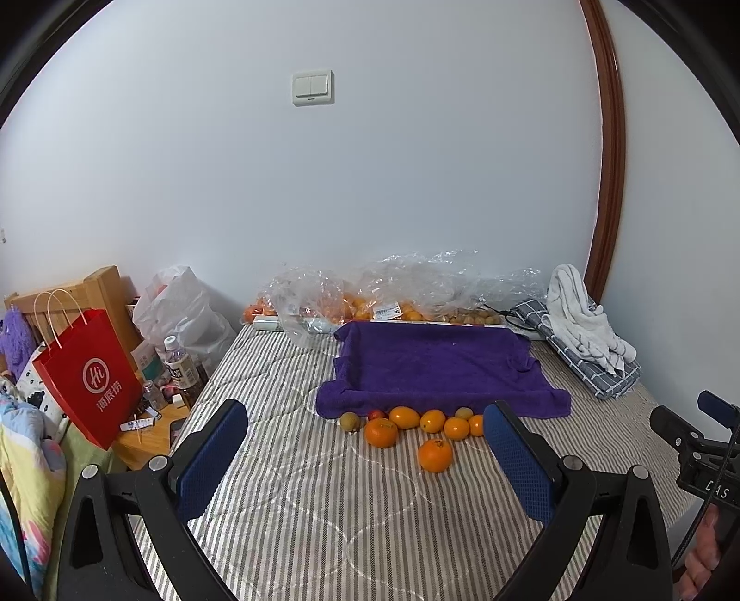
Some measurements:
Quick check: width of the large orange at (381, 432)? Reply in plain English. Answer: For the large orange at (381, 432), the width is 0.041 m.
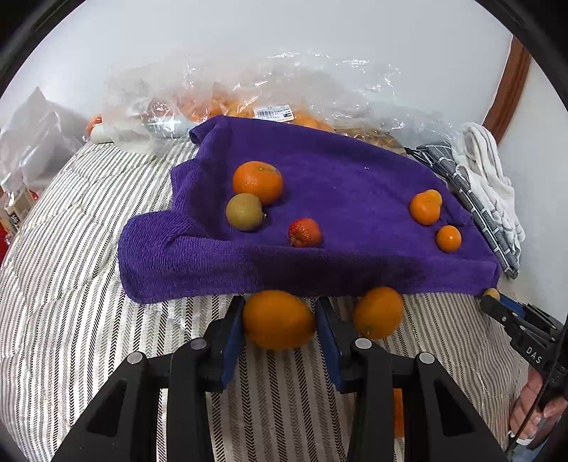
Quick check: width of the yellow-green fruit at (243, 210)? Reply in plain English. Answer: For the yellow-green fruit at (243, 210), the width is 0.025 m.
